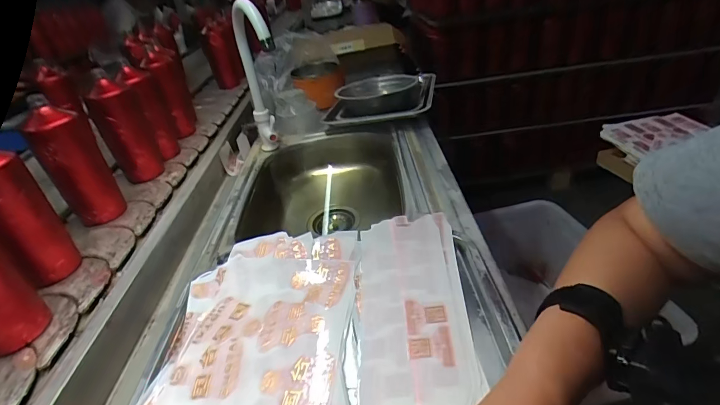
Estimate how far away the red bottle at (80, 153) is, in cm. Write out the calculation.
Edge pixels: (32, 95), (111, 221)
Physical size ≈ 24.5 cm
Size in the image = √((111 − 32)² + (221 − 95)²) = 149 px
Focal length ≈ 380 px
Depth = focal length × physical size / size in the image = 380 × 24.5 / 149 = 62.5 cm
